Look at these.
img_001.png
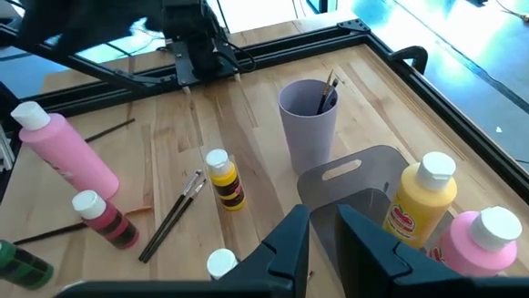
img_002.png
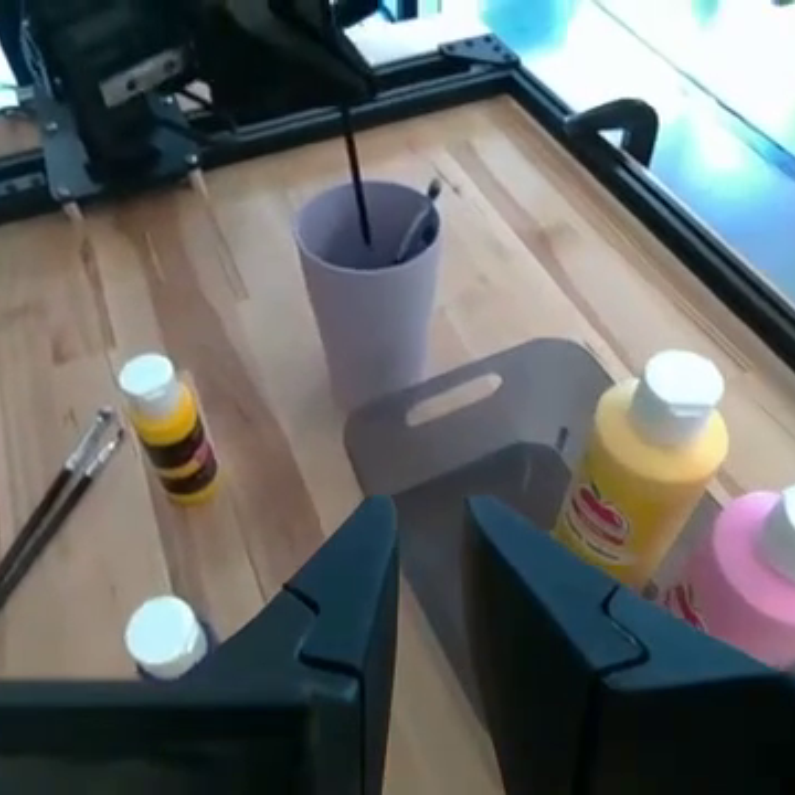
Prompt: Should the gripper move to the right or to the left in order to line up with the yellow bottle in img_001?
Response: right

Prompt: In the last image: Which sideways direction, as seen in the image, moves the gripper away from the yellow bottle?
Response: left

